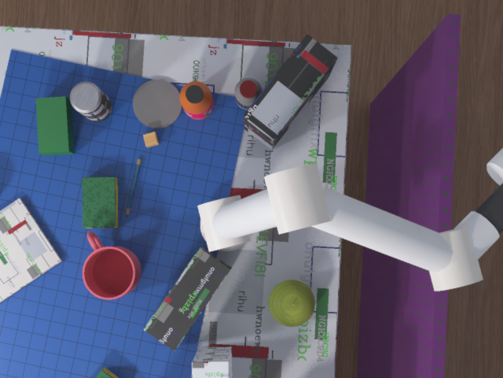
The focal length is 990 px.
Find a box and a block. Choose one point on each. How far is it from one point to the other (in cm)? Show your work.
Box: pixel (187, 298), depth: about 167.4 cm
Block: pixel (54, 126), depth: about 173.1 cm
Offset in the image plane: about 37.8 cm
Depth offset = 173.1 - 167.4 = 5.7 cm
Total distance = sqrt(offset in the image plane^2 + depth offset^2) = sqrt(37.8^2 + 5.7^2) = 38.2 cm
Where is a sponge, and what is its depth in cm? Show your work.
Pixel: (100, 202)
Opposite edges: (100, 177), (100, 227)
Span in the image = 227 - 177 = 50 px
Physical span: about 8.9 cm
Depth = focal length * physical span / span in the image = 990 * 8.9 / 50 = 176.2 cm
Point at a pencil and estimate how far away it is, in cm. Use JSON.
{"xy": [134, 186], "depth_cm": 177.3}
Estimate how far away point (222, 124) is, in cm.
178.6
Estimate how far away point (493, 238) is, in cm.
140.6
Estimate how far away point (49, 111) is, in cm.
173.3
